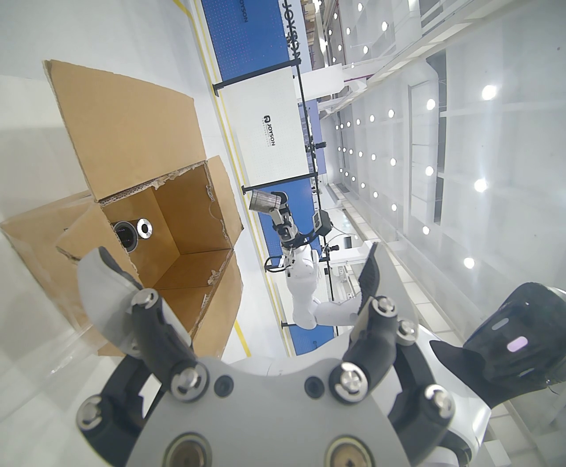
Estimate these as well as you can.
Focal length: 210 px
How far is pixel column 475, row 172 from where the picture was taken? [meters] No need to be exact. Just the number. 4.09
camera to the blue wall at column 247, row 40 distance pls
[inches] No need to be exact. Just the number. 95
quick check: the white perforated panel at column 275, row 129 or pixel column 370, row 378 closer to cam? pixel column 370, row 378
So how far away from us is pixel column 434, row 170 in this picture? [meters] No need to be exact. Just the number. 5.11
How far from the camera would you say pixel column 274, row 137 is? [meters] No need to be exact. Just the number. 2.82
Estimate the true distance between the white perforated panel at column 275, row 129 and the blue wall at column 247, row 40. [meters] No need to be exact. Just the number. 1.06
